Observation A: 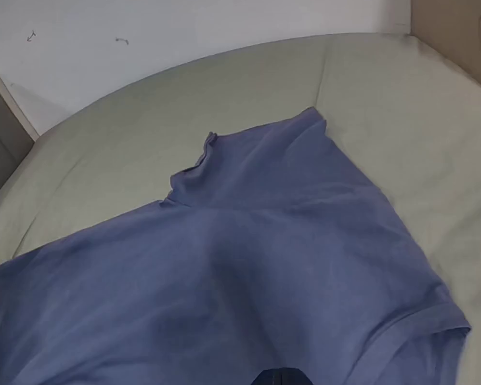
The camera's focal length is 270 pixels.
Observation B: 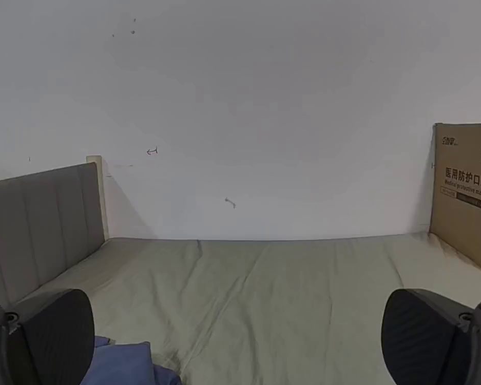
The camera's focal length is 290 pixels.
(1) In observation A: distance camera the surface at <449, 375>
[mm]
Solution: 115 mm
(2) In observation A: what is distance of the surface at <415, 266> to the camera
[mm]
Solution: 177 mm
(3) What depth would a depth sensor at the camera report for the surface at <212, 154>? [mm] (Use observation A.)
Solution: 357 mm
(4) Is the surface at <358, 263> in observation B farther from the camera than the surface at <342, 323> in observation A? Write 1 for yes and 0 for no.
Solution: 1
